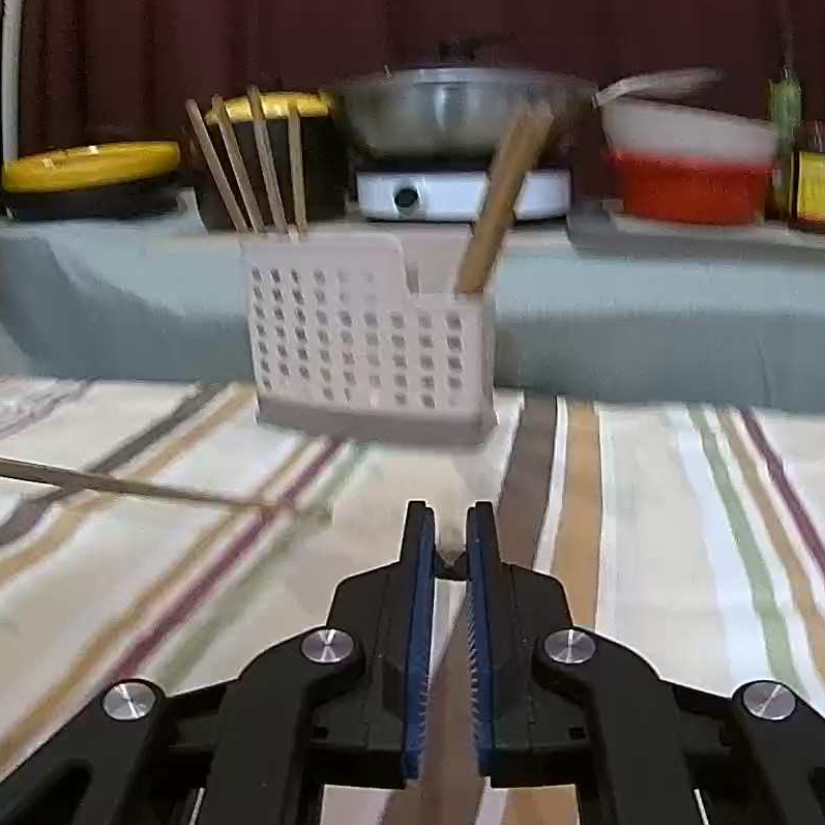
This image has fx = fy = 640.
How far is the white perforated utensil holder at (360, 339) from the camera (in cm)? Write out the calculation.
Physical size ≈ 14.5 cm
Edge pixels: (367, 235), (367, 438)
Size in pixels = 438 - 235 = 203 px
Depth = focal length · physical size / size in pixels = 640 · 14.5 / 203 = 45.7 cm
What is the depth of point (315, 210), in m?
0.791
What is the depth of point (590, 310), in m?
0.560
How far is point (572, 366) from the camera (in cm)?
57.4
